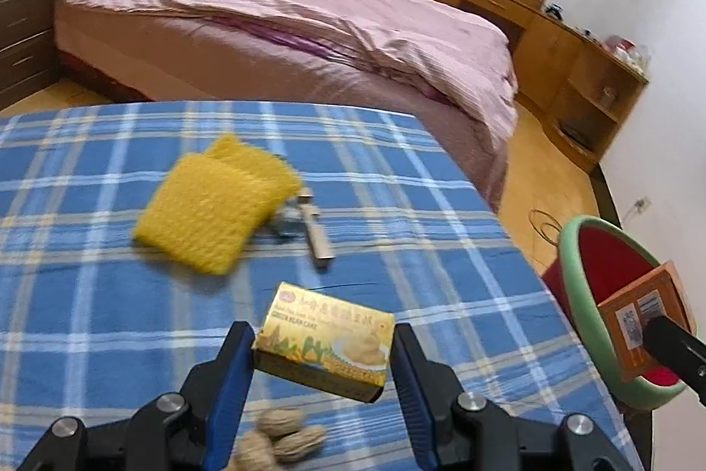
<question>Which half of the picture would contain the part of the orange box at pixel (627, 326), right or left, after a flip that keeps the left and right edges where they are?</question>
<answer>right</answer>
<question>Standing equally far from each, which of the yellow mung bean cake box at pixel (325, 349) or the yellow knitted cloth at pixel (216, 212) would call for the longer focal length to fill the shot?</question>
<answer>the yellow mung bean cake box</answer>
